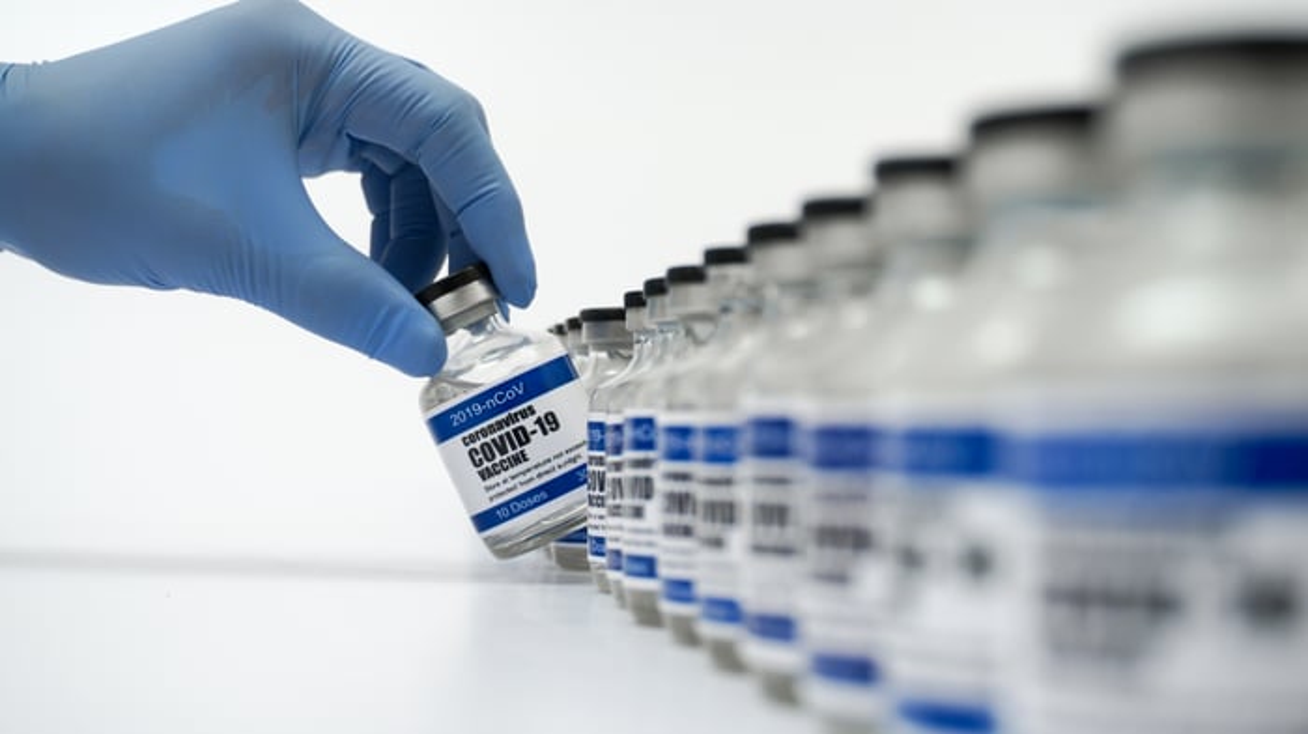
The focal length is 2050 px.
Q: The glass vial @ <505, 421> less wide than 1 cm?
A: no
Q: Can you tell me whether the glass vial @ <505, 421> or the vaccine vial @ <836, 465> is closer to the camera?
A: the vaccine vial
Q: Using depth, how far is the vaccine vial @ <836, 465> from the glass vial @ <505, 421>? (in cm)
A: roughly 19.1 cm
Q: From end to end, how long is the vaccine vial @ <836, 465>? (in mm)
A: roughly 63 mm
